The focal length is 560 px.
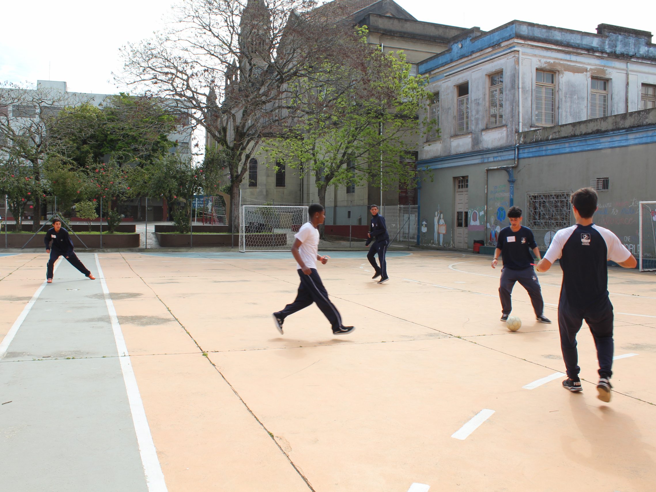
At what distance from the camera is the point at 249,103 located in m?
23.9

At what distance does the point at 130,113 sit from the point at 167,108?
1.53 meters

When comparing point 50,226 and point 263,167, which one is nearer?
point 50,226

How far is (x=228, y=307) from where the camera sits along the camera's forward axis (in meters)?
9.22

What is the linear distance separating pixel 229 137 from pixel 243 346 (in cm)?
4389

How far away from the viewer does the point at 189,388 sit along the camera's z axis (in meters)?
4.88

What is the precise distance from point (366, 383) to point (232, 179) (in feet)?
76.6

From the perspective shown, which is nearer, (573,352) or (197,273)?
(573,352)

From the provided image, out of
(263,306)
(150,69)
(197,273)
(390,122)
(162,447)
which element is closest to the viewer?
(162,447)

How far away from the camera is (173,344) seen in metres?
6.47

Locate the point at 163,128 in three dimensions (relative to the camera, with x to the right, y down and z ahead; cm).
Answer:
(-727, -518, 2468)

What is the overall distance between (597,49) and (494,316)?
20602mm

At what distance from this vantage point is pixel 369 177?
98.2 ft

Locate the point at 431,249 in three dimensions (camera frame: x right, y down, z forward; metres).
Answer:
(5.19, 0.17, 28.33)

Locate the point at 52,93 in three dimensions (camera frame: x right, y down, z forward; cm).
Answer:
(-2599, -1433, 5229)

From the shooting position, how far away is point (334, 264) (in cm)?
1890

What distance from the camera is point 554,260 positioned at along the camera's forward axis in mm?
4703

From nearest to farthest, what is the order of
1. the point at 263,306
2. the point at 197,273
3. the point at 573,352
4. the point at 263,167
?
the point at 573,352, the point at 263,306, the point at 197,273, the point at 263,167

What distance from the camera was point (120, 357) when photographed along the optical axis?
5.85 meters

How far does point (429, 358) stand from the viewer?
241 inches

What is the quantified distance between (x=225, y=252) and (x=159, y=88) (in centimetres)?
746

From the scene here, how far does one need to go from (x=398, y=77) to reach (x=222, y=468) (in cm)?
2698

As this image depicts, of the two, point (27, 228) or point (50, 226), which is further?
point (27, 228)
